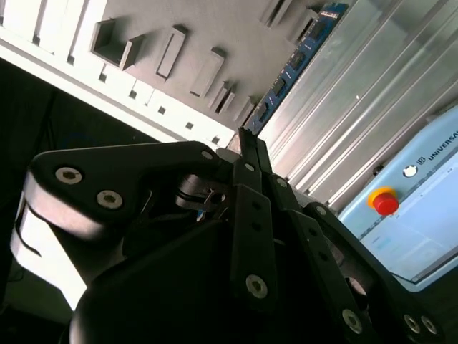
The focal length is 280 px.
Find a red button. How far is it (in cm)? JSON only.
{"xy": [385, 202], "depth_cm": 35.7}
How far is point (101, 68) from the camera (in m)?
0.338
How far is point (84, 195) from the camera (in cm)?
7.2
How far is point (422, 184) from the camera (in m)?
0.370
